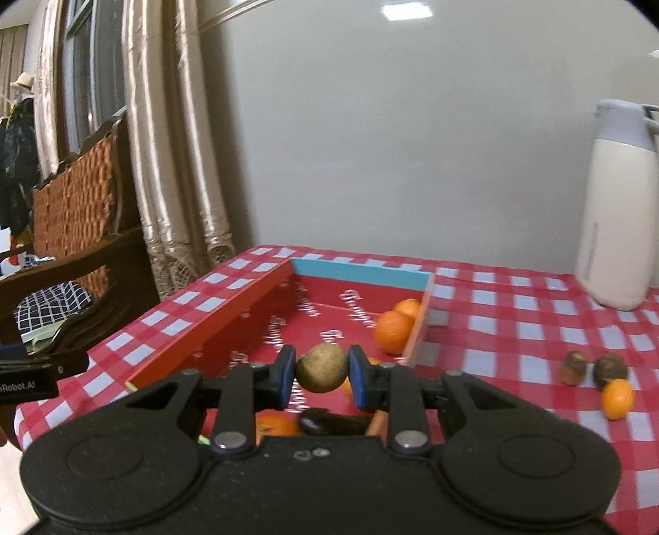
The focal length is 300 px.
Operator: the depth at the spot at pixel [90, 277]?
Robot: Approximately 72.5 centimeters.
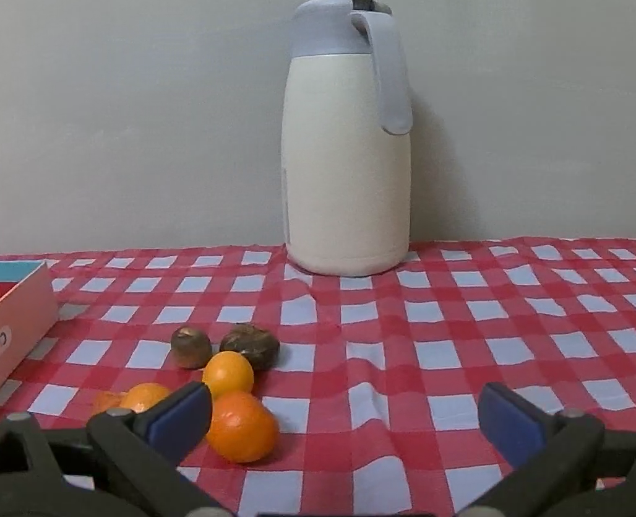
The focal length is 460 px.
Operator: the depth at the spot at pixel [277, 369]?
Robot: Approximately 30.8 centimeters.
